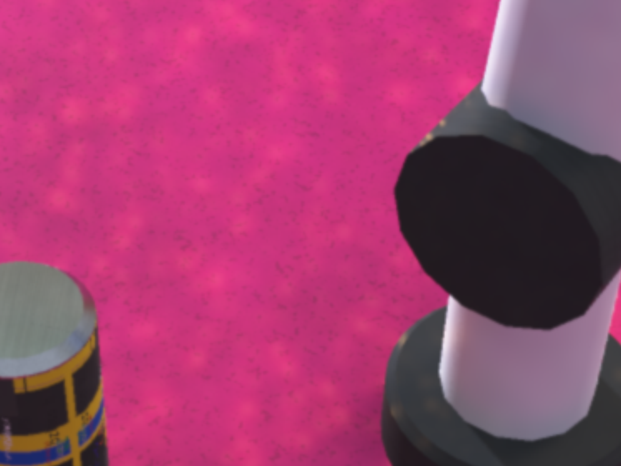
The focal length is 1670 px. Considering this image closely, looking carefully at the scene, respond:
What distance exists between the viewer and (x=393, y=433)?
656mm

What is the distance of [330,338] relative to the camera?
724 mm

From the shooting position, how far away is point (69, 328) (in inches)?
21.22

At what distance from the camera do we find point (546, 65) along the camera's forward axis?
0.524m

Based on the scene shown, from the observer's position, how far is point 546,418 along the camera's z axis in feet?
2.079

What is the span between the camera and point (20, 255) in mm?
756

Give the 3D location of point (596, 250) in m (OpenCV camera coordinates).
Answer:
(0.091, 0.006, 0.538)

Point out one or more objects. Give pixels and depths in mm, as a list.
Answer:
- can (30,428): 546 mm

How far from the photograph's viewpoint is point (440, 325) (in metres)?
0.684

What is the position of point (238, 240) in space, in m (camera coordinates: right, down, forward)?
(-0.033, 0.003, 0.768)

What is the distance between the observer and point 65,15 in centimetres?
89.2
